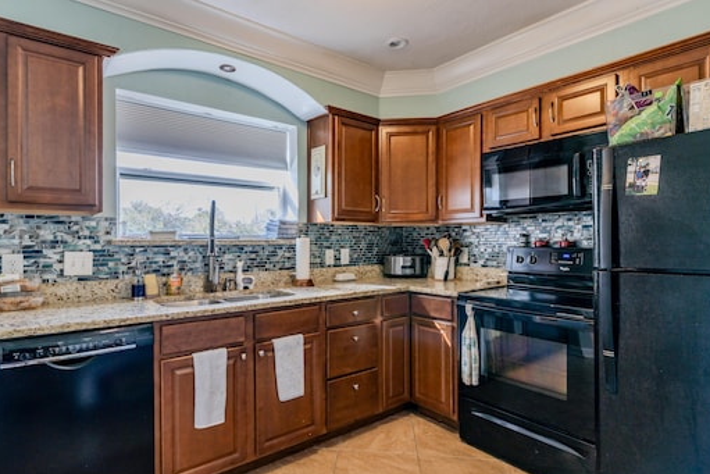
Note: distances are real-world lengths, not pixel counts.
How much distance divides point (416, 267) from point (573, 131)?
144 centimetres

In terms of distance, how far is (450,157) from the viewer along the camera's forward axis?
3.10 metres

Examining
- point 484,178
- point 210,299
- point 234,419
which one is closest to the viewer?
point 234,419

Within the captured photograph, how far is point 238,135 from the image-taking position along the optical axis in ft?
9.19

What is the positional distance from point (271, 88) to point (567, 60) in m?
1.93

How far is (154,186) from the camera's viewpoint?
240 cm

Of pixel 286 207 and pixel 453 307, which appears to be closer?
pixel 453 307

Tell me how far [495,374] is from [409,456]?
0.70 meters

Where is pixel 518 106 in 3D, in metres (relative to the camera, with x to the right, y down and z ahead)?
(1.09, -0.87, 2.75)

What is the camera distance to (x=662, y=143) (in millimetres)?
1595

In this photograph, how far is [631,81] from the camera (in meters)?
2.29

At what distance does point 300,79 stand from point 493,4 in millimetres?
1265

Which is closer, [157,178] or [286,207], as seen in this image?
[157,178]

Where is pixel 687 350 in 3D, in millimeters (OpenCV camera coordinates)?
(1210, 421, 1514)

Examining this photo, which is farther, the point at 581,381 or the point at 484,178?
the point at 484,178

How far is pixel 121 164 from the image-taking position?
228 centimetres

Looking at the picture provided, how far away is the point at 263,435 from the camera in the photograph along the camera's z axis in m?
2.06

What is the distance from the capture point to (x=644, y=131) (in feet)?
5.61

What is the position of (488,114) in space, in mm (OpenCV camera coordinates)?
(940, -869, 2905)

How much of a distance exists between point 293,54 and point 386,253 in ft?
6.01

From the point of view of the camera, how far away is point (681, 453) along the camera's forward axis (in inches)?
59.8

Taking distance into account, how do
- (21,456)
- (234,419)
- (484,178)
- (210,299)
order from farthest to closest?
(484,178) → (210,299) → (234,419) → (21,456)

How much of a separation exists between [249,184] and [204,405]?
1588 millimetres
